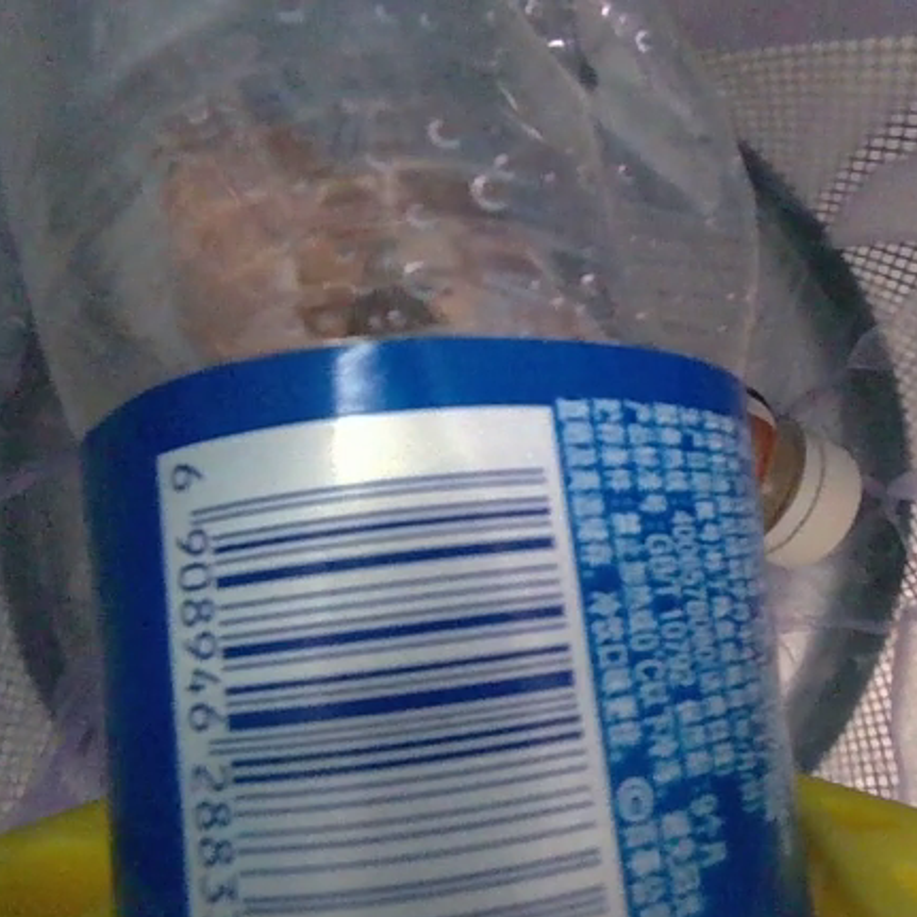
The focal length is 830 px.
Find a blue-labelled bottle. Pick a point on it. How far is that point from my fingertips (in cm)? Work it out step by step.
Where the fingertips would meet: at (519, 813), depth ≈ 9.3 cm
Blue-labelled bottle: at (377, 292), depth ≈ 6.3 cm
Ahead = object depth − fingertip depth = 6.3 − 9.3 = -3.0 cm
Right of the fingertips ≈ -1.1 cm
Down from the fingertips ≈ -5.1 cm
Total distance = √(ahead² + right² + down²) = √((-3.0)² + (-1.1)² + (-5.1)²) = 6.0 cm
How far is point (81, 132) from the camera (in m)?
0.075
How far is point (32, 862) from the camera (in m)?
0.070
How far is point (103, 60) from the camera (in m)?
0.074
